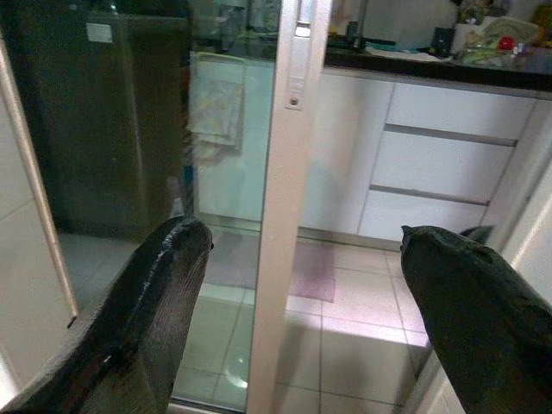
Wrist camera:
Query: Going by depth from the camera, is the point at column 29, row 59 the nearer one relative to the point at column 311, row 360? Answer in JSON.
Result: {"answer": true}
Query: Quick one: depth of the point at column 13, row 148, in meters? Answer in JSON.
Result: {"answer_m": 0.494}
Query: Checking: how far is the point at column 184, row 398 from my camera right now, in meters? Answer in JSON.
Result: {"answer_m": 0.872}
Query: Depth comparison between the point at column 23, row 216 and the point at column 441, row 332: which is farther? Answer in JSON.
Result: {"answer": "point at column 23, row 216"}
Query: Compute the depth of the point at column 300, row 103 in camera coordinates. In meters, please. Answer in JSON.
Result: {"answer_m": 0.448}
